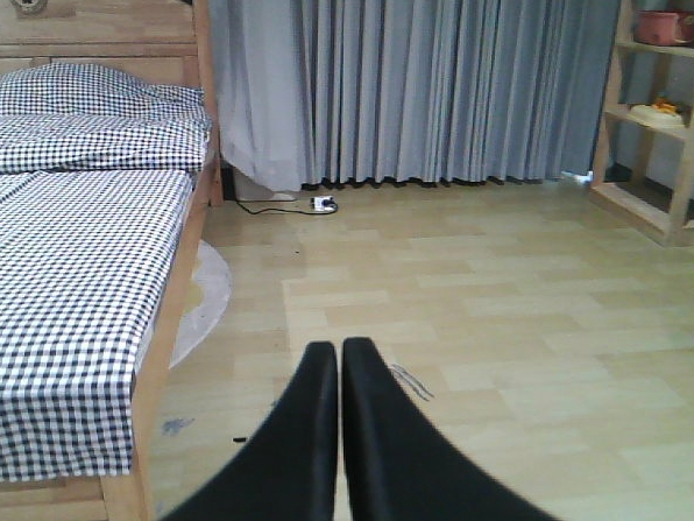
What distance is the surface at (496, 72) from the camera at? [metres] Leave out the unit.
3.070
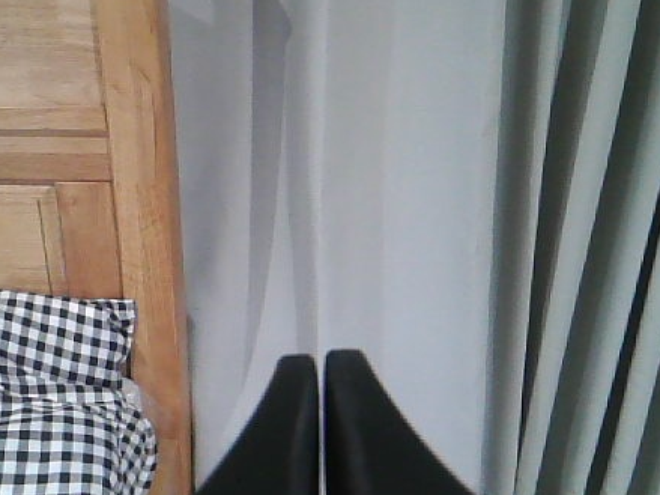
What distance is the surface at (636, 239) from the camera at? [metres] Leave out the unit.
1.068
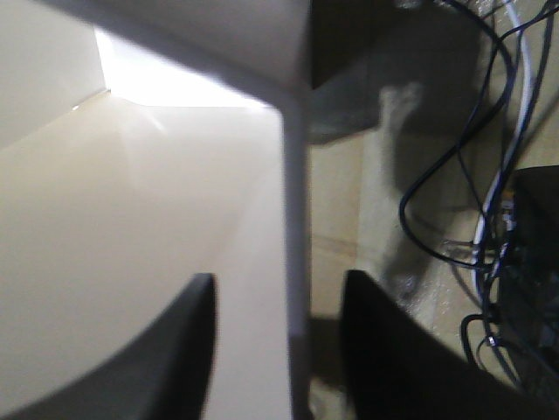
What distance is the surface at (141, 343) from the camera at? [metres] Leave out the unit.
0.074
